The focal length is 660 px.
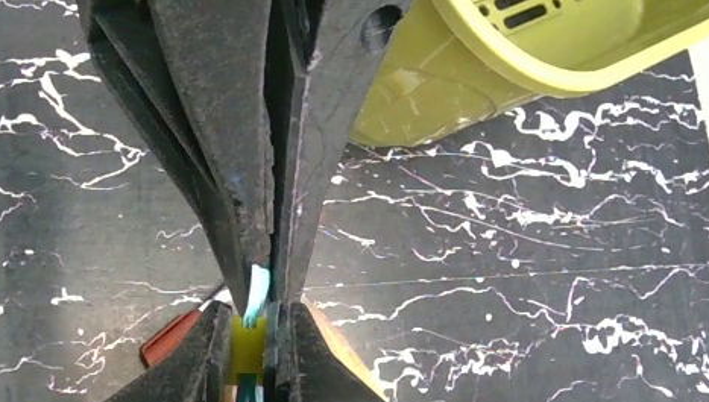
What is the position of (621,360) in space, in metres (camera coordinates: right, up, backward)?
(0.204, -0.123, -0.521)

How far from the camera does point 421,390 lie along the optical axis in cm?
42.8

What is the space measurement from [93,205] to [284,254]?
0.817 ft

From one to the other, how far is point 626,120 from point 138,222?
1.398 ft

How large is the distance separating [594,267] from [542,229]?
56 millimetres

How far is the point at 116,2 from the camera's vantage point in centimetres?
13.0

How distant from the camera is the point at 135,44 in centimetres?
13.4

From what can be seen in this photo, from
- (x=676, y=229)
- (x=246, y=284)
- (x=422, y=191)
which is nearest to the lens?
(x=246, y=284)

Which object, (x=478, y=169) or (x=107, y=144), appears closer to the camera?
(x=107, y=144)

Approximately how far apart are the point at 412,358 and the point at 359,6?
13.73 inches

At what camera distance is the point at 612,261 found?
0.542 metres

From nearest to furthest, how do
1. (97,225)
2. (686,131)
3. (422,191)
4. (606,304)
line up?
(97,225), (422,191), (606,304), (686,131)

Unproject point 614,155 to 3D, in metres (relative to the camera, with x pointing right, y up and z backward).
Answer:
(0.214, 0.037, -0.573)

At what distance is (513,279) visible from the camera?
1.601ft

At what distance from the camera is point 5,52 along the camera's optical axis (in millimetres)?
352

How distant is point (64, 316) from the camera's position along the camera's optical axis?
0.334m

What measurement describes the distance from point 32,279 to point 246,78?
27.4 centimetres

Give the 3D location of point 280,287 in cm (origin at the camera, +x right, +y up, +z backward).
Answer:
(-1.7, -2.0, -14.7)

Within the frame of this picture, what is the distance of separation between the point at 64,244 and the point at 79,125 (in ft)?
0.229

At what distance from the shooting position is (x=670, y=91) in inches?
24.83

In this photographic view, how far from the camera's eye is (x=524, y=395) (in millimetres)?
468

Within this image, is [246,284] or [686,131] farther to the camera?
[686,131]

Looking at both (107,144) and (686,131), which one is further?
(686,131)
